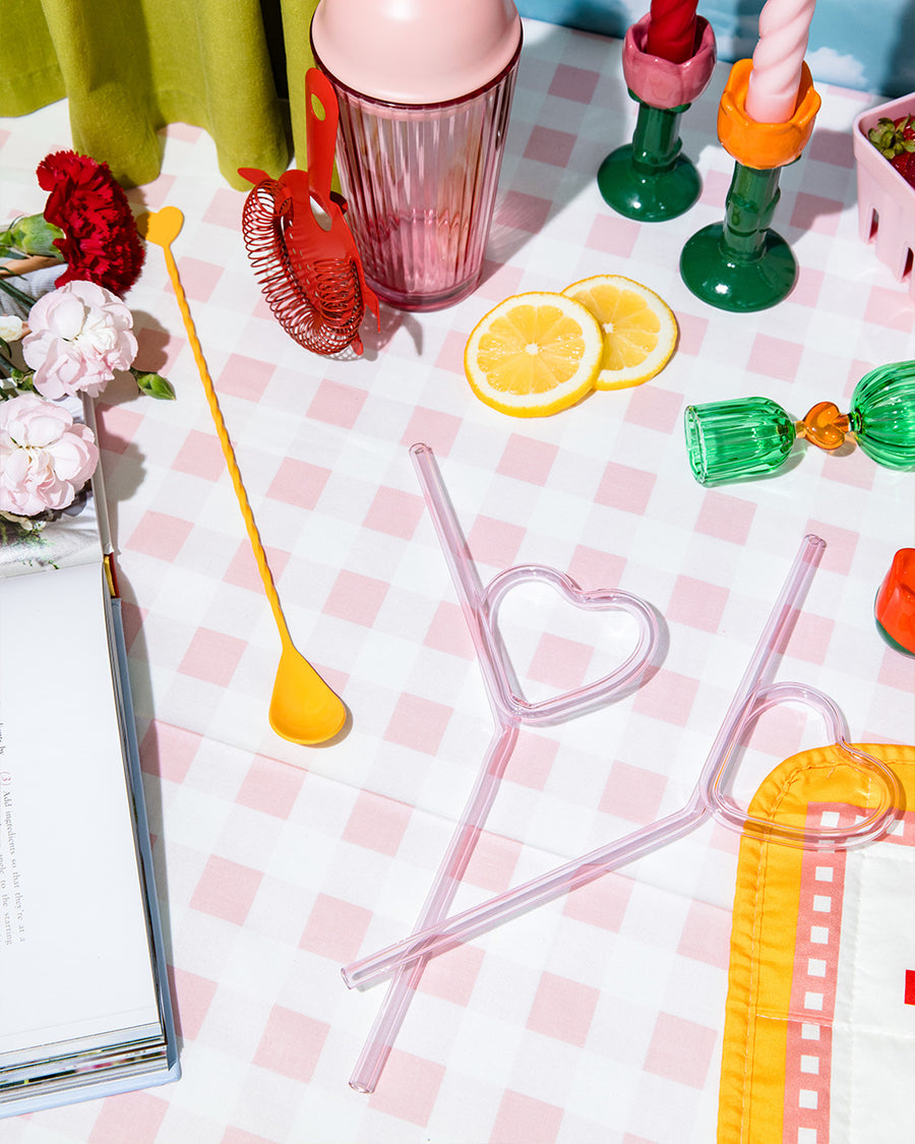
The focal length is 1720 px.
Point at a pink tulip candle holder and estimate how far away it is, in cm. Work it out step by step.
Position in the image: (657, 126)
Endpoints: (641, 220), (697, 16)
Apparent size = √((697 - 641)² + (220 - 16)²) = 212 px
Actual size ≈ 8.8 cm
Distance = focal length × actual size / apparent size = 1720 × 8.8 / 212 = 71.4 cm
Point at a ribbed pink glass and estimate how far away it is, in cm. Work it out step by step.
Position in the image: (422, 186)
Endpoints: (409, 308), (431, 104)
Apparent size = √((431 - 409)² + (308 - 104)²) = 205 px
Actual size ≈ 8.1 cm
Distance = focal length × actual size / apparent size = 1720 × 8.1 / 205 = 68.0 cm
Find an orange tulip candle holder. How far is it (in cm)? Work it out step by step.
Position in the image: (750, 203)
Endpoints: (730, 309), (805, 64)
Apparent size = √((805 - 730)² + (309 - 64)²) = 256 px
Actual size ≈ 10.4 cm
Distance = focal length × actual size / apparent size = 1720 × 10.4 / 256 = 69.9 cm
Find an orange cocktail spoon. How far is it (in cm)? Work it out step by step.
Position in the image: (296, 673)
Endpoints: (155, 211), (314, 741)
Apparent size = √((314 - 155)² + (741 - 211)²) = 553 px
Actual size ≈ 20.9 cm
Distance = focal length × actual size / apparent size = 1720 × 20.9 / 553 = 65.0 cm
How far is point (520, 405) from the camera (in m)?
0.690
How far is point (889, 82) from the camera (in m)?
0.759
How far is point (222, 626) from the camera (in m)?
0.668
